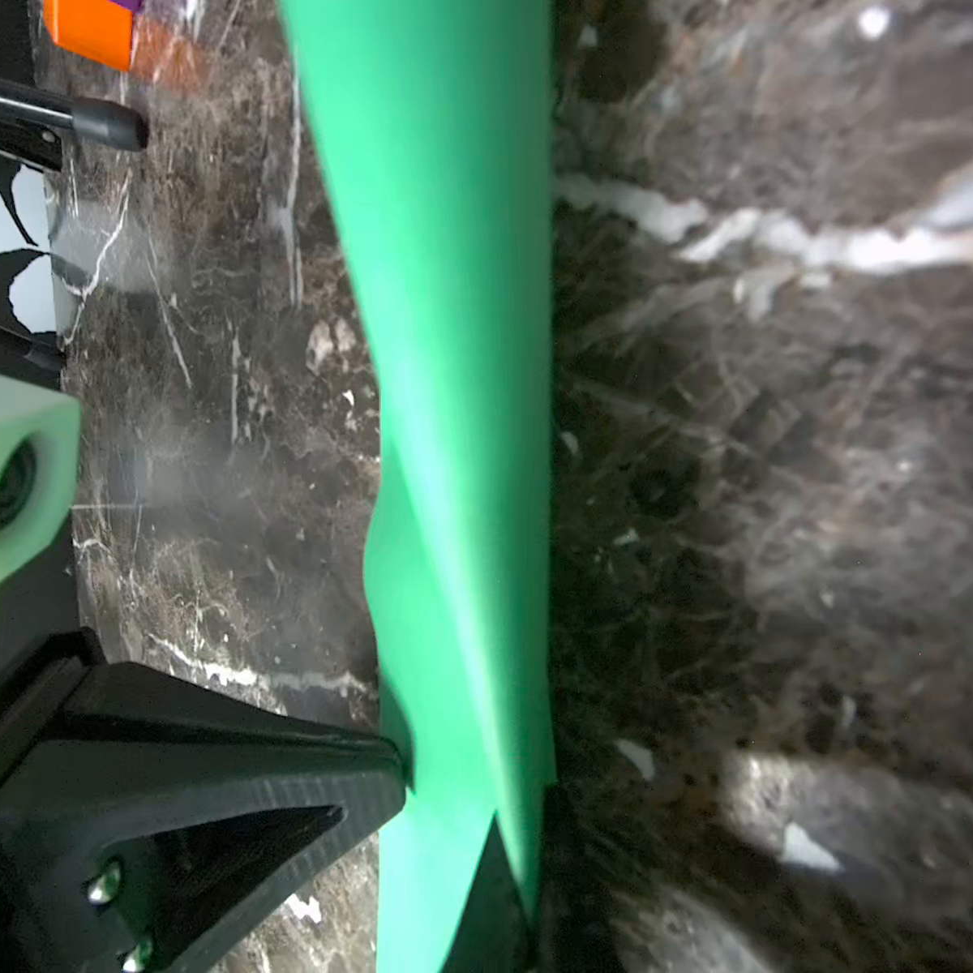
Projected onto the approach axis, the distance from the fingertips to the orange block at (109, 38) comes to 10.1 inches.
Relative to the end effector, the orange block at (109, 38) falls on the left.
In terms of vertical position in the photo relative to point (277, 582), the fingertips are further down.
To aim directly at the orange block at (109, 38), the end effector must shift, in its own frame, up.
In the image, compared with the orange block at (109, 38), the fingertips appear lower.
